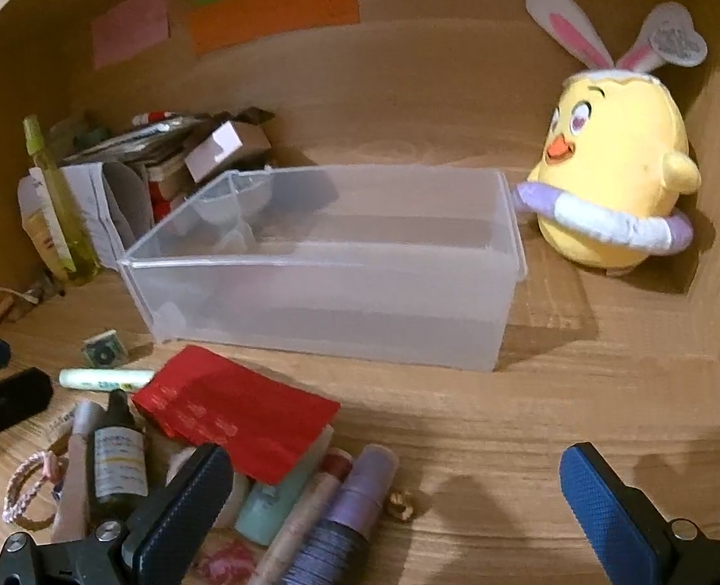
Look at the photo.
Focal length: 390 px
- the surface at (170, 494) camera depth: 75 millimetres
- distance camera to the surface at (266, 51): 372 millimetres
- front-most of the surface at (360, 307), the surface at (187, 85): the surface at (360, 307)
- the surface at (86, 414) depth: 189 millimetres
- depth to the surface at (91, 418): 189 millimetres
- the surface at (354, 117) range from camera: 403 millimetres
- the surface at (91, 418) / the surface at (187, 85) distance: 407 millimetres
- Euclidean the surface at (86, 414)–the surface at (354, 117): 378 millimetres
